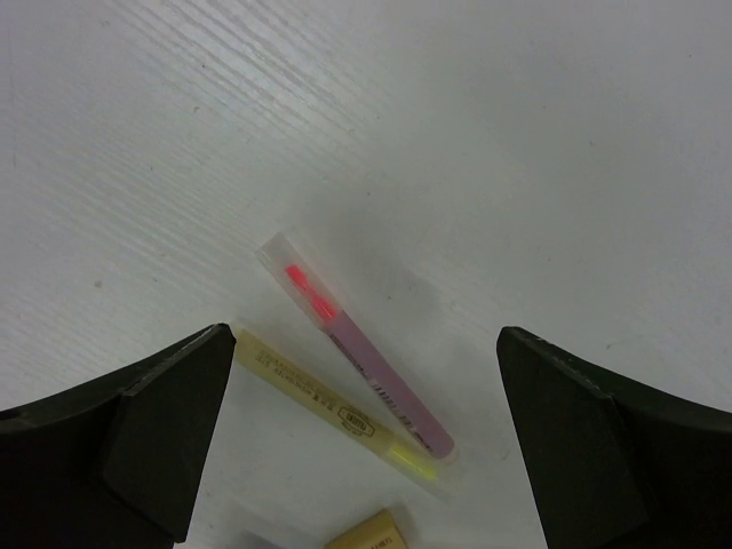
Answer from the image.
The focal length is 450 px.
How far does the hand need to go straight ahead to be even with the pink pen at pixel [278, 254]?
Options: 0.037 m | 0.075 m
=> 0.037 m
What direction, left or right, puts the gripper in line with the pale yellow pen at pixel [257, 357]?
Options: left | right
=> left
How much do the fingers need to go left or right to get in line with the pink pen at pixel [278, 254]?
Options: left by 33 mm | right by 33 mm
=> left by 33 mm
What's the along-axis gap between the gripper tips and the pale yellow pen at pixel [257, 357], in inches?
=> 0.3 in
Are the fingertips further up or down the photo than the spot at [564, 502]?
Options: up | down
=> up
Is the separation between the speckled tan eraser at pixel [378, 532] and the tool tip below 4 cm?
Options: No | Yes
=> No
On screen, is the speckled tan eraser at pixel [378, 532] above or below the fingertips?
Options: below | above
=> below
